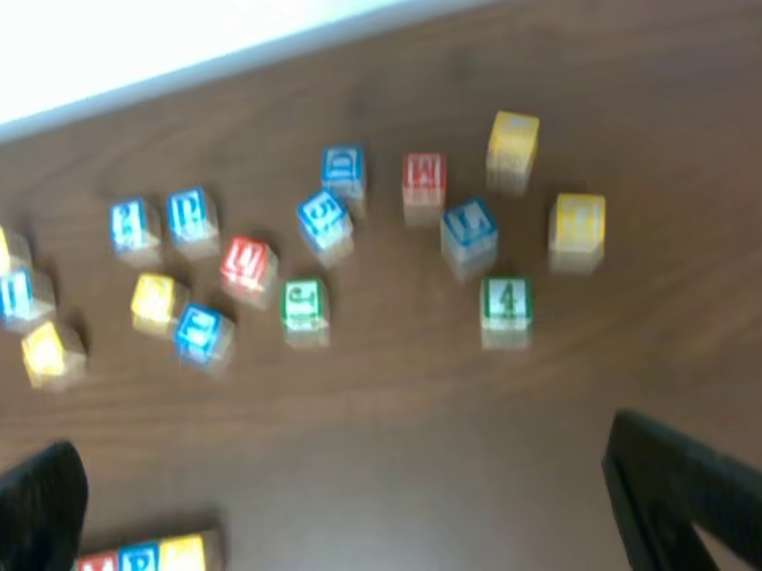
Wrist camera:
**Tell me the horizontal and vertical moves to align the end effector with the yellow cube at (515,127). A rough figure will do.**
Go 134mm to the right and 19mm up.

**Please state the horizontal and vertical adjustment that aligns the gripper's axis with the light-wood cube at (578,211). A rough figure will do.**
Go 168mm to the right and 29mm down.

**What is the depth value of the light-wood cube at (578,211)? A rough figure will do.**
Its depth is about 348mm.

